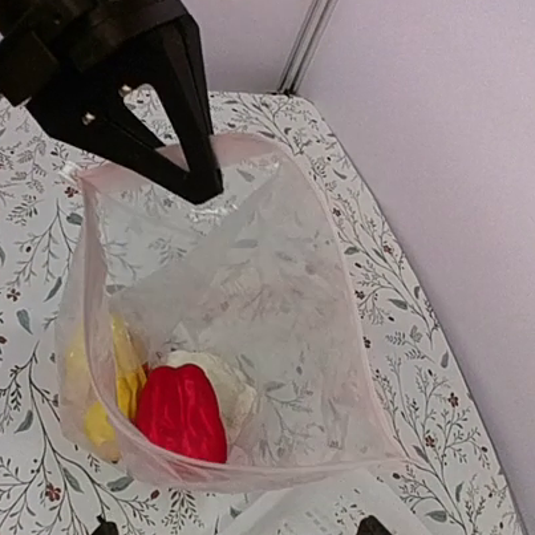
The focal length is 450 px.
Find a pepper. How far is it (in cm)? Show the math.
Position in the image: (178, 417)
Edge pixels: (140, 400), (219, 416)
Size in pixels = sqrt((219 - 140)**2 + (416 - 400)**2) = 81 px
Real size ~ 5.9 cm
Depth = focal length * real size / size in pixels = 450 * 5.9 / 81 = 32.8 cm
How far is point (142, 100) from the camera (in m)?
0.658
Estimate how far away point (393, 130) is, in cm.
62.5
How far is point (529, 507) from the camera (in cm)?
47.1
